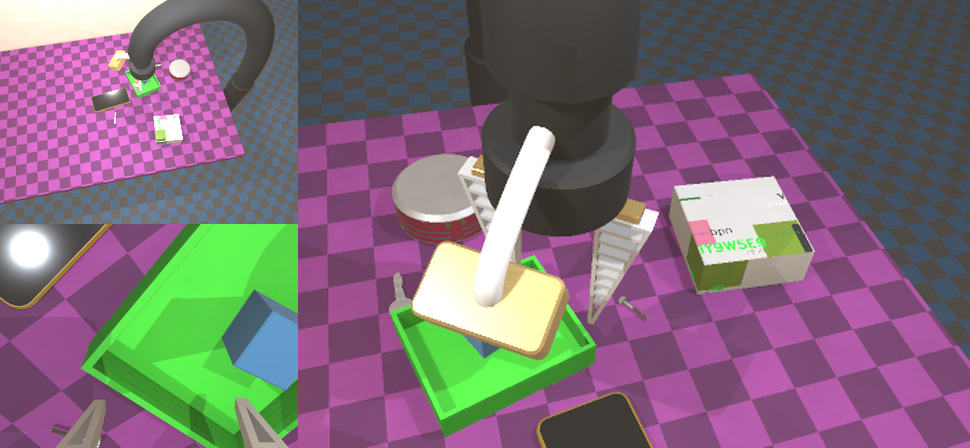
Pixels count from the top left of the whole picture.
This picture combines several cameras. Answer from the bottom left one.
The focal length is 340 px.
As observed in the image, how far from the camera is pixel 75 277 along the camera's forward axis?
0.154 m

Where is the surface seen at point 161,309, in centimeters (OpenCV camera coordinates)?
(0.6, -1.2, 15.7)

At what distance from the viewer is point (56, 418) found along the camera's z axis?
0.618 feet

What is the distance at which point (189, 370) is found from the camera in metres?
0.171

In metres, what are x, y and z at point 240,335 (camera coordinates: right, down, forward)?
(0.039, 0.000, 0.145)

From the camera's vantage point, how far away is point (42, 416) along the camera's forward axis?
0.616 ft

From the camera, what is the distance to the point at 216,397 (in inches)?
7.00

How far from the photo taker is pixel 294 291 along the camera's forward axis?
0.499 feet

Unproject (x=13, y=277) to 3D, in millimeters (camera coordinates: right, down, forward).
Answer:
(-56, -24, 146)

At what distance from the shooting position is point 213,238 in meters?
0.142

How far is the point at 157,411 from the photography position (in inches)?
6.13

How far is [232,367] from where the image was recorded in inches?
6.68
